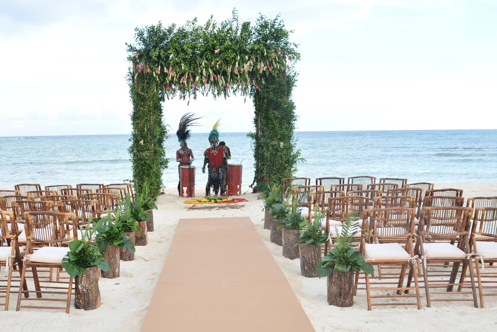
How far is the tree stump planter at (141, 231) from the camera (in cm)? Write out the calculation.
Edge pixels: (141, 221), (141, 245)
Real size ≈ 37.3 cm
Apparent size = 245 - 221 = 24 px
Focal length ≈ 440 px
Distance from the camera = focal length × real size / apparent size = 440 × 37.3 / 24 = 683.8 cm
